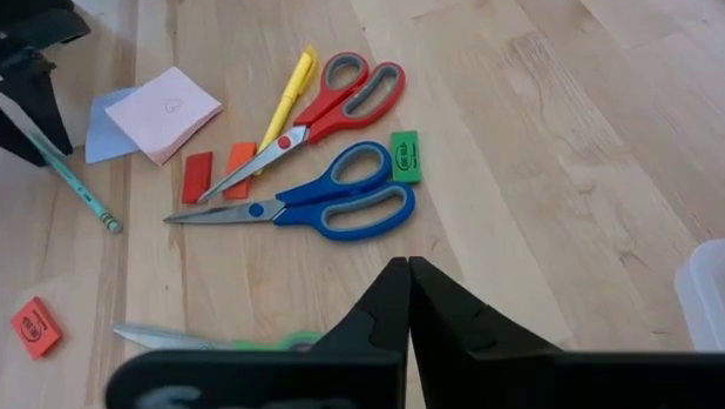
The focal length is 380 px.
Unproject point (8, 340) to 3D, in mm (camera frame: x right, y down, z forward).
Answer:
(-259, 99, 281)

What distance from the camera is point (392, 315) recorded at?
69 millimetres

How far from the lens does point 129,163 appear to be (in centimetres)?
33.8

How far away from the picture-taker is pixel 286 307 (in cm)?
25.4

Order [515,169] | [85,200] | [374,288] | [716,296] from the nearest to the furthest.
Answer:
[374,288]
[716,296]
[515,169]
[85,200]

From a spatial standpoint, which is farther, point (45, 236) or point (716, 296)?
point (45, 236)

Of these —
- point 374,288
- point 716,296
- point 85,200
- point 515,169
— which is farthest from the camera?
point 85,200

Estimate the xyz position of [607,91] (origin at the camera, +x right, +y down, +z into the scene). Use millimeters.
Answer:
(185, -86, 282)

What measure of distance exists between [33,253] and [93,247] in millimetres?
56

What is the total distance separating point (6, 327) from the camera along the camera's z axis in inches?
11.28

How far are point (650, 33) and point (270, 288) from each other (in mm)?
355

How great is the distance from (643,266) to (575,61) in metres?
0.17

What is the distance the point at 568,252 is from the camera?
0.774ft

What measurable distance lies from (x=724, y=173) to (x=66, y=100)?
56.9 centimetres

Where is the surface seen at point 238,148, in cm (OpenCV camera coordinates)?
(-10.2, -4.6, 31.6)

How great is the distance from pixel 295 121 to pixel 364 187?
0.09 metres

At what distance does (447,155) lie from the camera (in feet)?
0.93

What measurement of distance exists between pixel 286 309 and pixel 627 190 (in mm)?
238

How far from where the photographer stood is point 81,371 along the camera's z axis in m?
0.26

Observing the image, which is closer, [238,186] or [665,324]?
[665,324]

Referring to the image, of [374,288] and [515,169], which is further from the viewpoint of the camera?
[515,169]

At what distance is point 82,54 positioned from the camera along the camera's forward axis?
42.7 cm

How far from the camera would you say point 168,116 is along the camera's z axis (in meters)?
0.34
